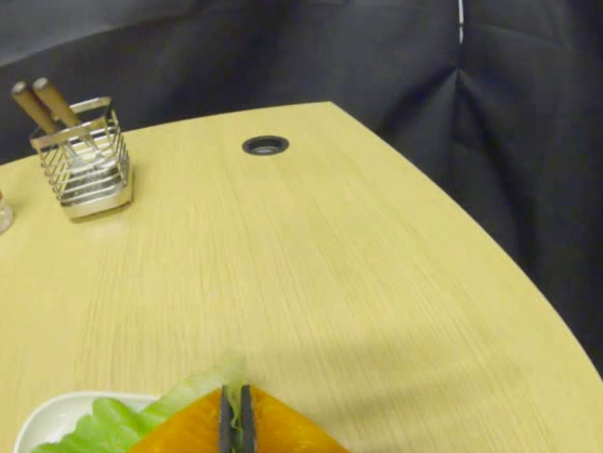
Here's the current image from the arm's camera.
Camera-wise, point column 536, row 168 or point column 346, row 424, which is closer? -> point column 346, row 424
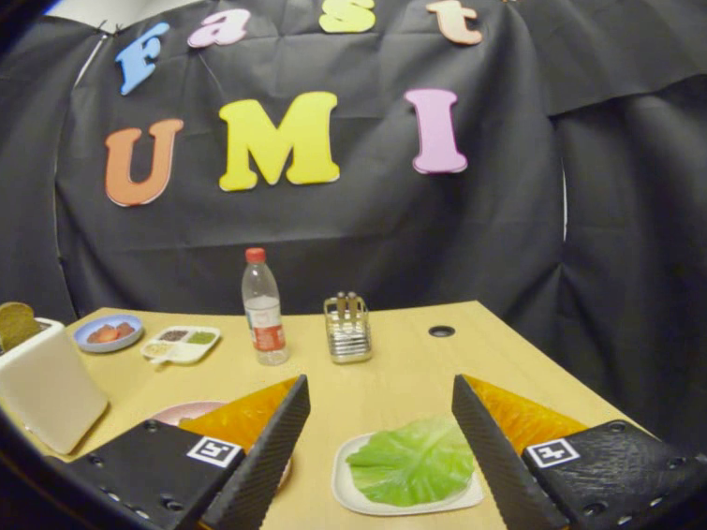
Camera-wise, point column 524, row 266 or point column 194, row 329, which is closer? -> point column 194, row 329
